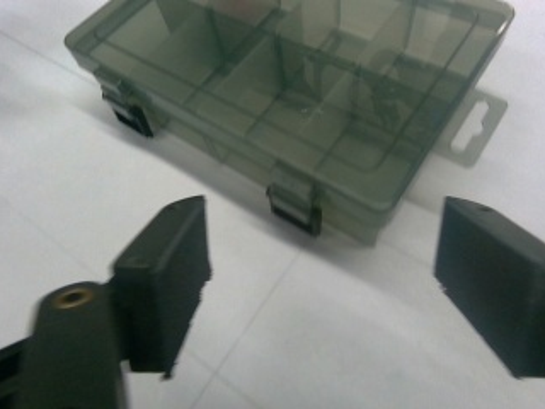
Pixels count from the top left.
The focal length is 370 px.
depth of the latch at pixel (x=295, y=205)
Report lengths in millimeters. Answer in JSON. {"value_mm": 163}
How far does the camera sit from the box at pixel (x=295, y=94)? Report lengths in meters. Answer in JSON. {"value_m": 0.222}
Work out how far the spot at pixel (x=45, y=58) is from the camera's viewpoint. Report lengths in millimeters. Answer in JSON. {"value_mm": 277}
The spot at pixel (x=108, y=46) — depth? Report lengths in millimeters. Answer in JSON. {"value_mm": 204}
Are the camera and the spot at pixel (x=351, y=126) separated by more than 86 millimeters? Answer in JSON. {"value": true}
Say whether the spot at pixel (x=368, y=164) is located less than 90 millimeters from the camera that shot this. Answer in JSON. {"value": false}
